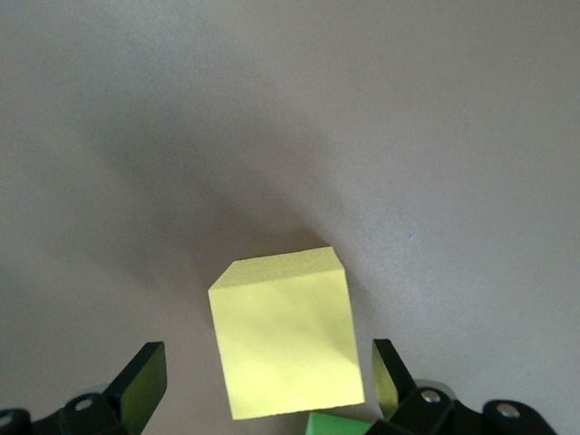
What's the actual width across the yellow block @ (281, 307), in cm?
6.0 cm

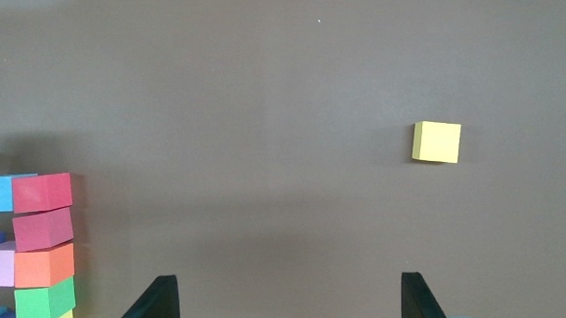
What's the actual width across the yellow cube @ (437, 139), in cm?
7.0 cm

